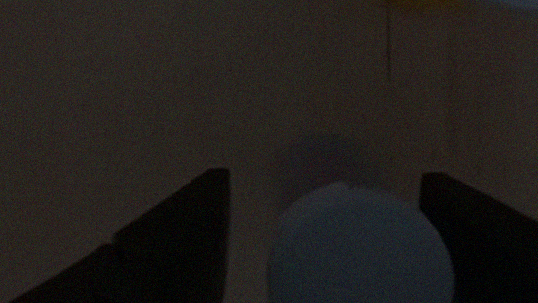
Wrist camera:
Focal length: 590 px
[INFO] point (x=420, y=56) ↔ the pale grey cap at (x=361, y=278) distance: 7.1 cm
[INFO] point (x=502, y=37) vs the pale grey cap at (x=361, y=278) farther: point (x=502, y=37)
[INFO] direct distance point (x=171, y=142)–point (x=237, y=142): 1.5 cm
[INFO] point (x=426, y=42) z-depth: 13.5 cm
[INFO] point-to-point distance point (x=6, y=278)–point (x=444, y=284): 11.0 cm
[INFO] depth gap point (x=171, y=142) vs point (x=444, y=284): 5.9 cm
